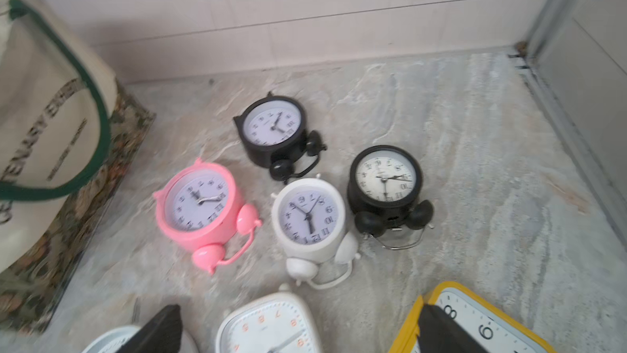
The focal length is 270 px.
**Question:** Looking at the image, how far left or right of the fingertips is the small black clock at x=276, y=139? Round it.
**Answer:** left 4 centimeters

**Question:** Left or right of the claw is the white clock at x=268, y=339?
**Answer:** left

**Question:** State the distance between the gripper fingertips and the pink clock at x=202, y=208. Round it.
**Answer:** 28 centimeters

**Question:** hmm, the yellow clock at x=519, y=349... left of my hand or right?
**Answer:** right

**Question:** What is the forward (approach-axis) distance from the jaw tips to the yellow clock at x=519, y=349? Round it.
**Answer:** 8 centimeters

**Question:** up or down in the cam view to aim at the white clock at x=268, y=339
**Answer:** down

**Question:** How far off is the white clock at x=268, y=339 from whoever took this picture? Round it.
**Answer:** 25 centimeters

